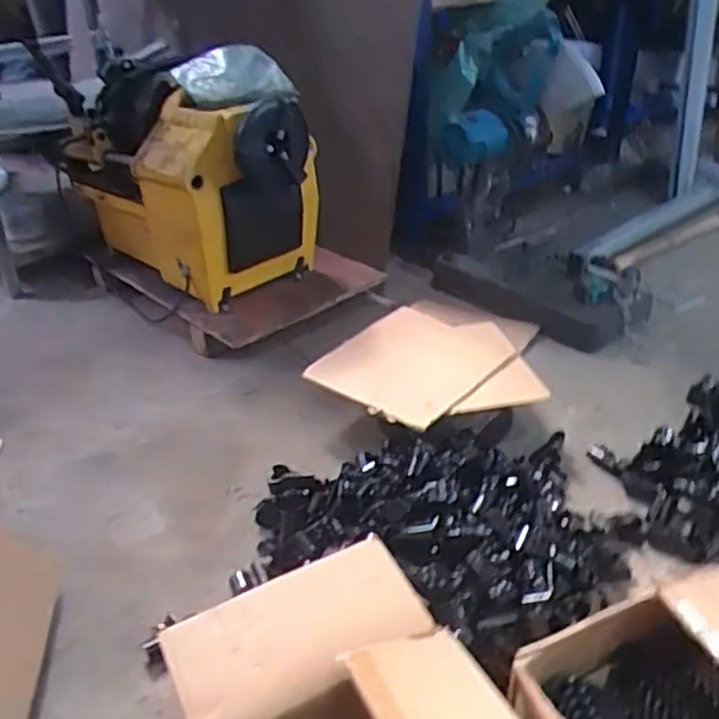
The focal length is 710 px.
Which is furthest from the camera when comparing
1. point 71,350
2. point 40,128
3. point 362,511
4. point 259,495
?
point 40,128

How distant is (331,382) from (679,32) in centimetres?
200.0

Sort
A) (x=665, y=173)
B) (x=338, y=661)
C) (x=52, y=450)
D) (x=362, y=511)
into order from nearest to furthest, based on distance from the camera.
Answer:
(x=338, y=661) → (x=362, y=511) → (x=52, y=450) → (x=665, y=173)

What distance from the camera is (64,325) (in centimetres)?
156.2

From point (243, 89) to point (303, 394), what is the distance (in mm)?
614

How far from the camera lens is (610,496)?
1.10 m

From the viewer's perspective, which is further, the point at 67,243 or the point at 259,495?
the point at 67,243

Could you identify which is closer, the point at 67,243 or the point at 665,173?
the point at 67,243

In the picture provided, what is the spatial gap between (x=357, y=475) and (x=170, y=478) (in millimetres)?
332

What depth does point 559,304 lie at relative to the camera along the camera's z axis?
1509 millimetres

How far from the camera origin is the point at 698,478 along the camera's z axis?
106.7 cm

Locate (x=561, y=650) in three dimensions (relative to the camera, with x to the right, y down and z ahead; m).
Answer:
(0.212, 0.306, 0.747)

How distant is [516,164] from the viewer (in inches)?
62.03

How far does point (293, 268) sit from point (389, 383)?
506mm

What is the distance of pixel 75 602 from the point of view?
3.115 ft

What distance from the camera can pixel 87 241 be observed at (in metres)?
1.67

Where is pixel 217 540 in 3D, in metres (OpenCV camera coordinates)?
(-0.206, 0.263, 1.035)

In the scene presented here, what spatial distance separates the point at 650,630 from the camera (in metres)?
0.82

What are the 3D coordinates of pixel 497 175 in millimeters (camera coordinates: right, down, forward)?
(319, -425, 1638)

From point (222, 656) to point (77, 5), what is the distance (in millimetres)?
1859

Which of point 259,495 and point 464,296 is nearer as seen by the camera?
point 259,495

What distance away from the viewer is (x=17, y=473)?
1176mm

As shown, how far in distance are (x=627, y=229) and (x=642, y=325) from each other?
47.1 centimetres
